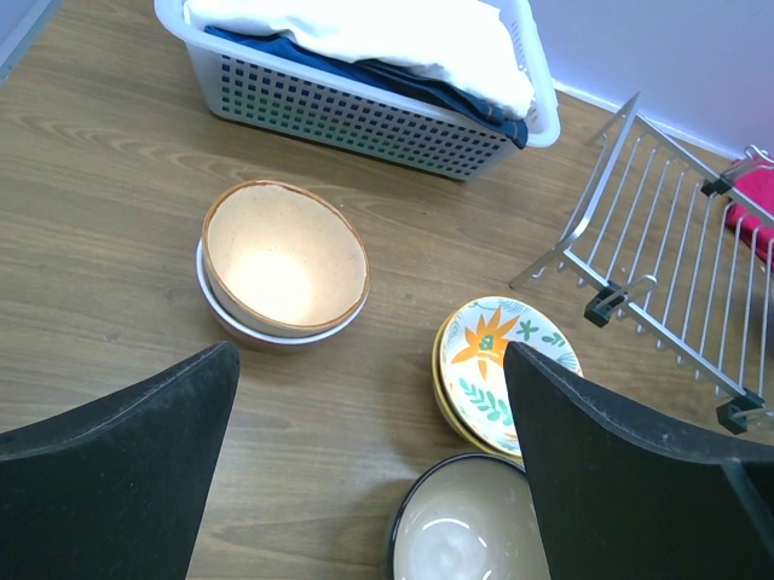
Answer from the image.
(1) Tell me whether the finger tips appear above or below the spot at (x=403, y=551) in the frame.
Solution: Above.
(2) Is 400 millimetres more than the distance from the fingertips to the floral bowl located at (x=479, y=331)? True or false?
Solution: True.
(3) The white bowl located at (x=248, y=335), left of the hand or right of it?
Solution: left
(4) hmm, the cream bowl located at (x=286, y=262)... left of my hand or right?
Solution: left
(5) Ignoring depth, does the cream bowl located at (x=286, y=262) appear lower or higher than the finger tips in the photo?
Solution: Higher.
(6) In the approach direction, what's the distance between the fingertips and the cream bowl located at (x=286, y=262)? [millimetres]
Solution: 167
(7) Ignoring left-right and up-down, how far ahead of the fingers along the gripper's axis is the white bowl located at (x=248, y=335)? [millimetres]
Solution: 87
